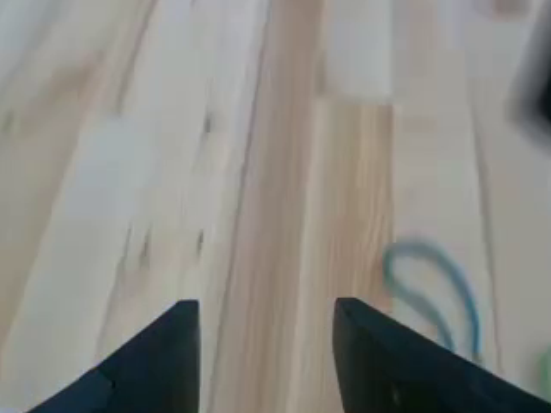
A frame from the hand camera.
In the actual world, point (222, 129) is how far from point (290, 334)? Answer in cm. Round it.
13 centimetres
In the actual world, point (92, 64) is how far from point (26, 45)? Answer in cm. Round it.
5 centimetres
In the actual world, point (241, 74) is how far from point (546, 174)? Answer in cm. Round it.
18 centimetres
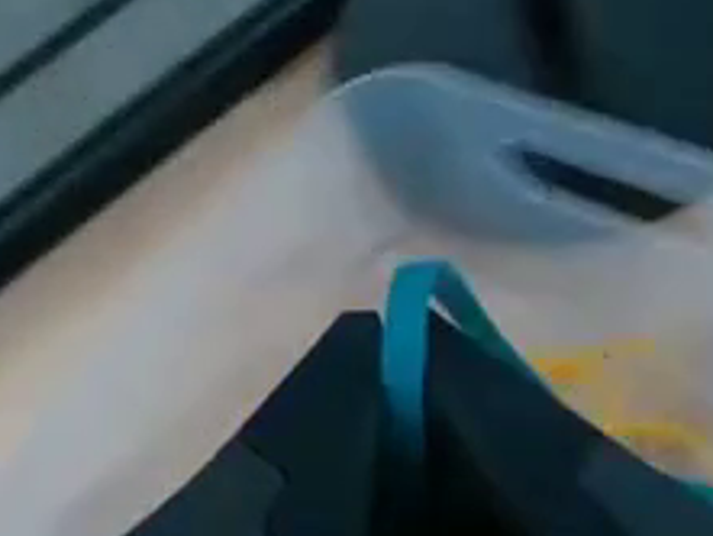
In the actual world, point (685, 411) is how far from point (201, 227)? Answer in cm. Round it.
17 centimetres
In the actual world, point (133, 240) is how far from point (11, 72)? Answer in cm. Round it.
175 centimetres
In the actual world, point (69, 353) is how far from point (450, 466)? Answer in cm. Round it.
29 centimetres
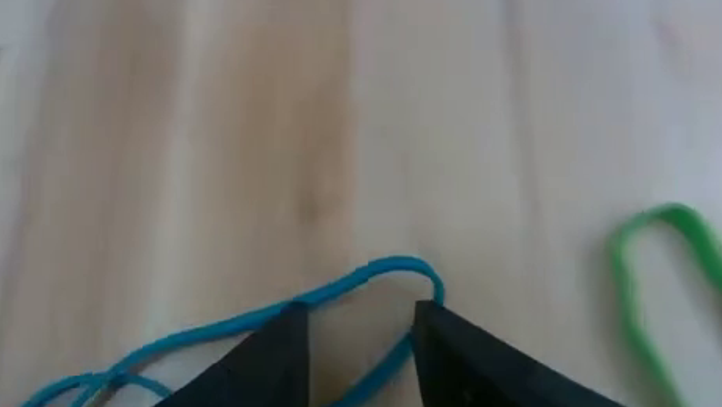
In the actual world, point (231, 265) is how far from point (63, 362)? Answer in cm. Round it.
4 centimetres
In the actual world, point (335, 342) is how far from point (240, 152)? Answer in cm. Round it.
5 centimetres
In the actual world, point (362, 166) is how far from point (375, 363)? Answer in cm. Round it.
5 centimetres
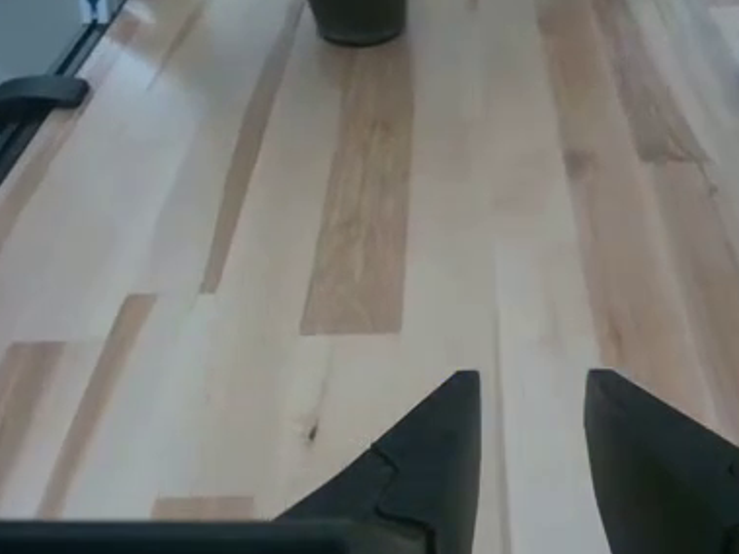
In the actual world, point (55, 127) is how far from point (646, 316)? Answer in cm. Round it.
37 centimetres
In the actual world, point (305, 309) is how far from point (455, 28)? Answer in cm. Round it.
27 centimetres
In the actual world, point (691, 346) is how far from point (465, 98)? Answer in cm. Round it.
22 centimetres
